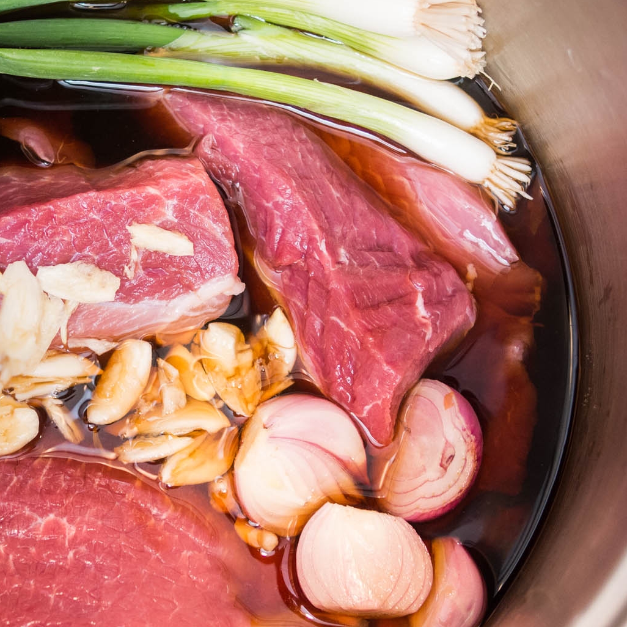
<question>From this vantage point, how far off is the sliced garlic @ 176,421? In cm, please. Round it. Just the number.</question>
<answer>25</answer>
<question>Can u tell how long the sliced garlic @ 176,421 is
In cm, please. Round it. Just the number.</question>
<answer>3</answer>
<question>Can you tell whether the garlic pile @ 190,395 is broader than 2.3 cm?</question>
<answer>yep</answer>
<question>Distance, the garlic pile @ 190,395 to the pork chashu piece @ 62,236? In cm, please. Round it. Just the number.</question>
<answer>5</answer>
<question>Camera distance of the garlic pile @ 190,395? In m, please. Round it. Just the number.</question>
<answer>0.26</answer>
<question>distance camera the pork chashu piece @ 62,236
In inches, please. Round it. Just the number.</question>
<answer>10</answer>
